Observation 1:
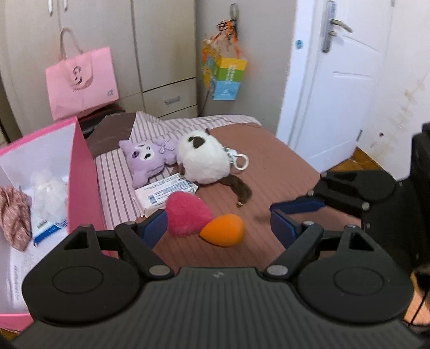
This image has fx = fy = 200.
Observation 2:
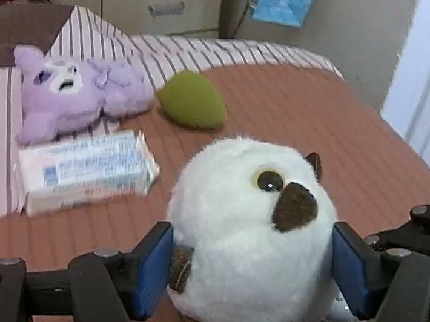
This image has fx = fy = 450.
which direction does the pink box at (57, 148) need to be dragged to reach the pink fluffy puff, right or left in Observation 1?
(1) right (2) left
1
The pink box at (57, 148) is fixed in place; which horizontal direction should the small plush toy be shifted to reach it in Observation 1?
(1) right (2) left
2
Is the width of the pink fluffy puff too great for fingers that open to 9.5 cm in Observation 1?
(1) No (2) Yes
1
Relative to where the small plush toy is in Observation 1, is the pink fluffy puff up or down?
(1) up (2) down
2
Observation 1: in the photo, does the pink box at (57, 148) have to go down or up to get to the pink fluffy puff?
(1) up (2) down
2
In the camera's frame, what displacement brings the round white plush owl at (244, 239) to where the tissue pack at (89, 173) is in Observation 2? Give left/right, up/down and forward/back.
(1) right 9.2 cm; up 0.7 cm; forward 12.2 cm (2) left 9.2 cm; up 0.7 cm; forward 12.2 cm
2
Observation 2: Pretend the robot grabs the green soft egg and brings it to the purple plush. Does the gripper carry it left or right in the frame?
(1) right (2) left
2
